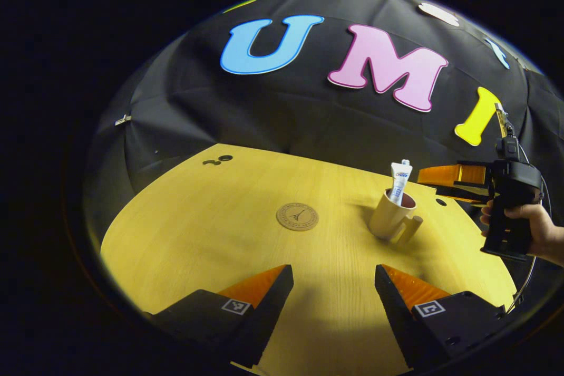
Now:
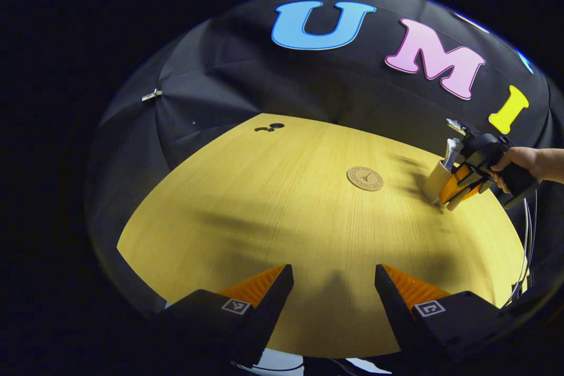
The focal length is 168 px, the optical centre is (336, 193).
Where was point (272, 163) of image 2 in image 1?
[206, 200]
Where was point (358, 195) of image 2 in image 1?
[283, 237]
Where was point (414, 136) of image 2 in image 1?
[369, 161]
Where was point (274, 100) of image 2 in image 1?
[227, 130]
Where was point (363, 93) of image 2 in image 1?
[310, 118]
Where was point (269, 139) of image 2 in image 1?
[212, 173]
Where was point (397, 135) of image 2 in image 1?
[350, 161]
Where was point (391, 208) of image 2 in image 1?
[321, 250]
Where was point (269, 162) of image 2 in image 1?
[204, 199]
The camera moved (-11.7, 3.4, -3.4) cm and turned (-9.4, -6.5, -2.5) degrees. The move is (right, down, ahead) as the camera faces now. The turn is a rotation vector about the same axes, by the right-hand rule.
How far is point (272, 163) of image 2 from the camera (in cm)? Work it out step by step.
Match in image 1: (206, 200)
Lens distortion: too large to triangulate
Depth ≈ 37.6 cm
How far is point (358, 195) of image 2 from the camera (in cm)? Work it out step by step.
Match in image 1: (283, 237)
Lens distortion: too large to triangulate
Depth ≈ 35.7 cm
